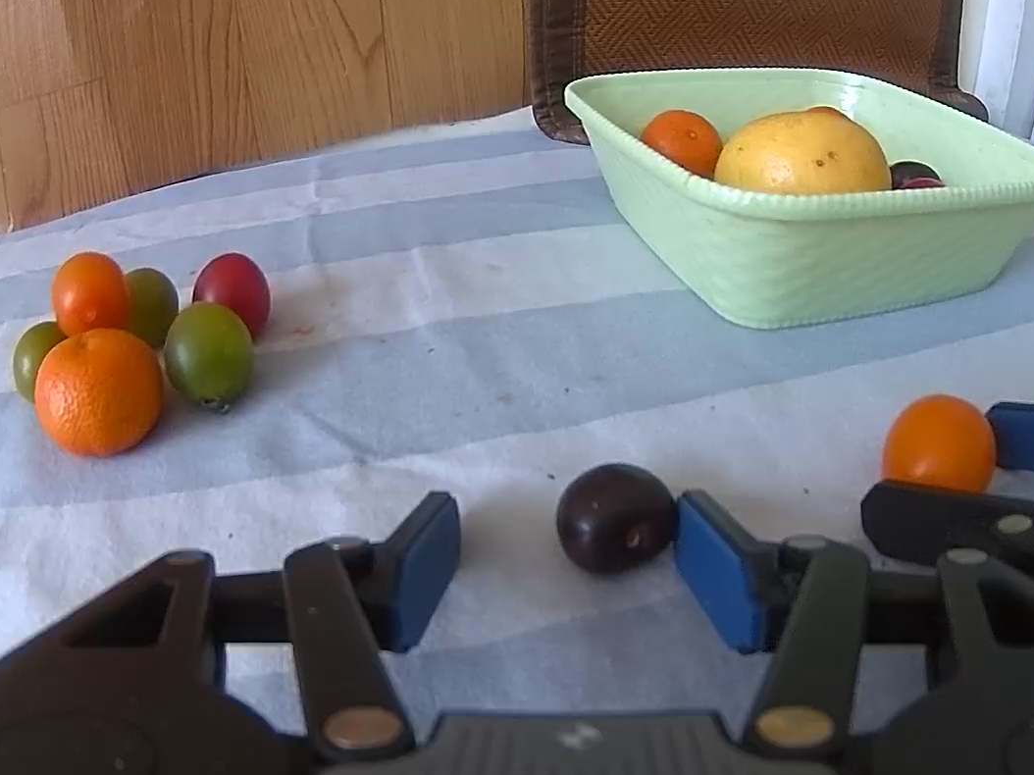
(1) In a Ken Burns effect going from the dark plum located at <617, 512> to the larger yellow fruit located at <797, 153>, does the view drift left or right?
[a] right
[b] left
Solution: a
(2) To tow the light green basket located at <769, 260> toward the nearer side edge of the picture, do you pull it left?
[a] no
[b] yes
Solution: a
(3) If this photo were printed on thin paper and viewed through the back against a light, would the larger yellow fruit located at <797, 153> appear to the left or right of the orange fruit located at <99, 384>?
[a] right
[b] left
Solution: b
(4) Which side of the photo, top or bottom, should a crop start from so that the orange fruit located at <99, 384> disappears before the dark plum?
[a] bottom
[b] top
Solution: b
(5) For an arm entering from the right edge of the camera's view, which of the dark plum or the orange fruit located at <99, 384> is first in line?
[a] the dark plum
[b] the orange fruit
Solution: a
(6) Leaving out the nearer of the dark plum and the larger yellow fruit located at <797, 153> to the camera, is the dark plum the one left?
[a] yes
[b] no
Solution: b
